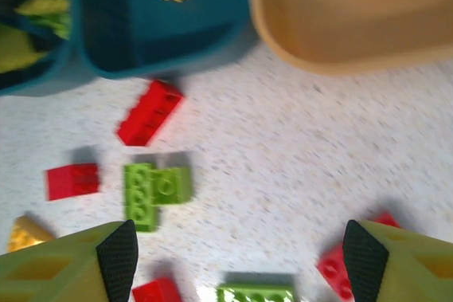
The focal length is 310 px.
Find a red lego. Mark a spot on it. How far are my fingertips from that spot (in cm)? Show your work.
Where the fingertips would meet: pixel (239, 237), depth ≈ 9.3 cm
Red lego: pixel (162, 98), depth ≈ 26.9 cm
Ahead = object depth - fingertip depth = 26.9 - 9.3 = 17.6 cm
Right of the fingertips ≈ -6.4 cm
Down from the fingertips ≈ -5.4 cm
Distance = √(ahead² + right² + down²) = √(17.6² + (-6.4)² + (-5.4)²) = 19.5 cm
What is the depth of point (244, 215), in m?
0.264
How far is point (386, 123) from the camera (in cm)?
22.9
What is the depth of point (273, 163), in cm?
25.8
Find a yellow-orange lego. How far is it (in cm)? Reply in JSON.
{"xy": [28, 233], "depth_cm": 33.3}
